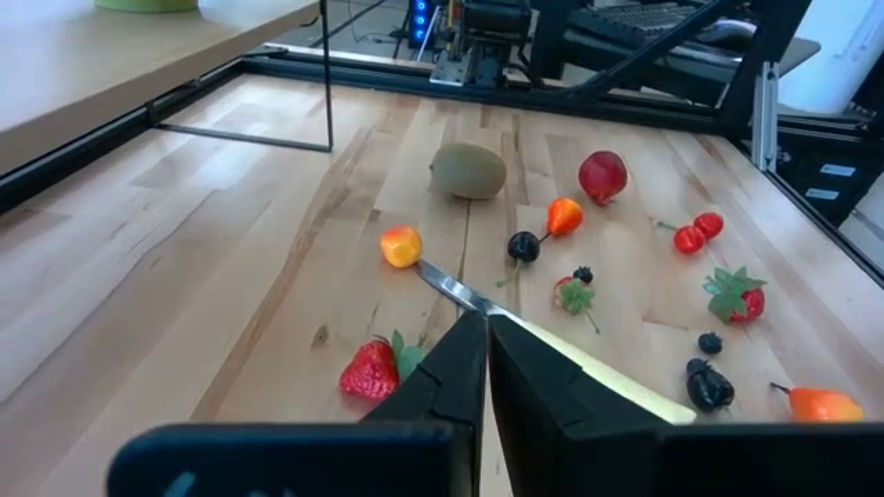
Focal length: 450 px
Prompt: Suppose someone mistakenly exchanged the positions of the strawberry near x=738, y=294 and the kiwi. Would the kiwi end up on the left or right of the strawberry near x=738, y=294 from this camera's view?
Response: right

Prompt: Which side of the red apple-like ball, left or right from the camera's view, can a gripper come in from sideways with no risk of bumping the kiwi?
Response: right

Prompt: Would you need to subtract from the red apple-like ball's x-coordinate to reach the centre's x?
Response: yes

Prompt: Of the two sideways gaps around the strawberry near x=738, y=294, is the gap to the left border the larger one?
Response: yes

